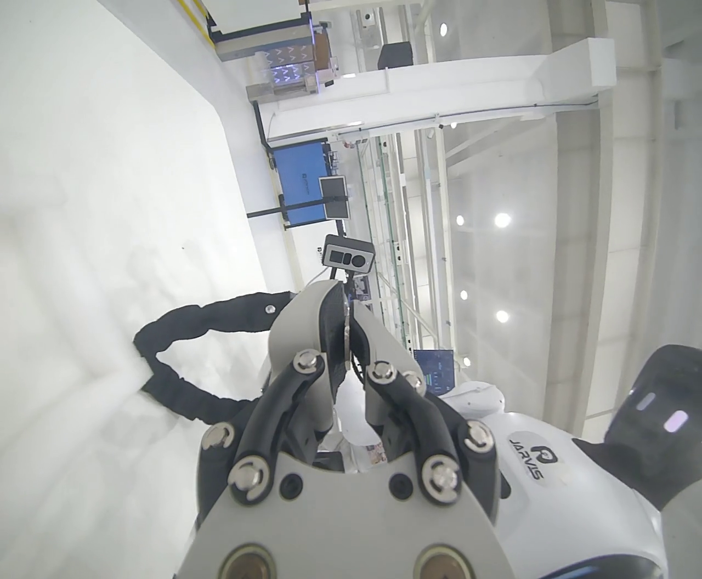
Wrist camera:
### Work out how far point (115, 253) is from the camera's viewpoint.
Looks like 25.5 cm.

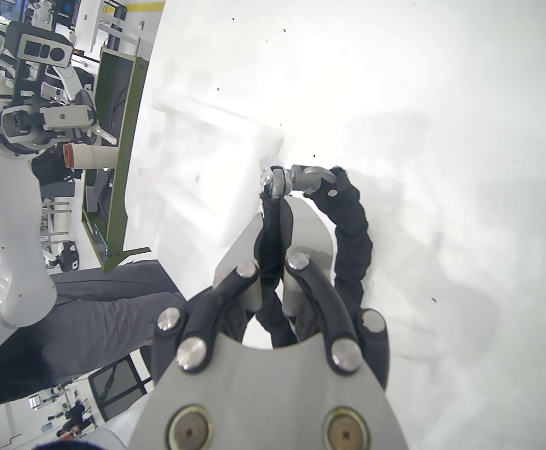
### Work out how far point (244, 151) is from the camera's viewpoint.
Looks like 22.9 cm.

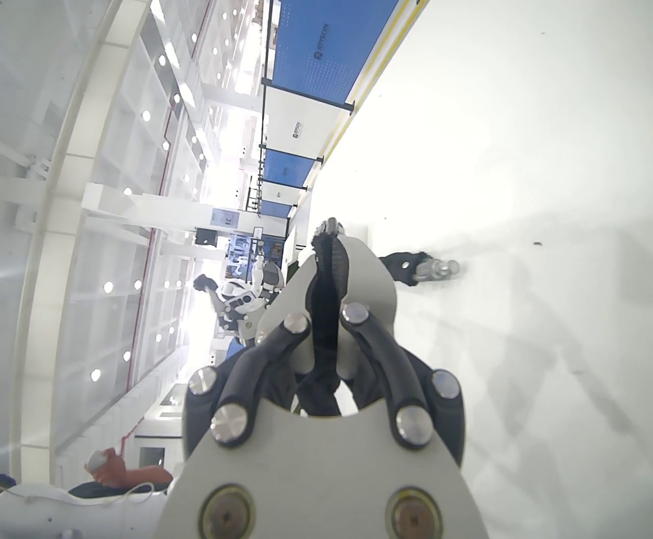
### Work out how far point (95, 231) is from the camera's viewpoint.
Looks like 391.4 cm.

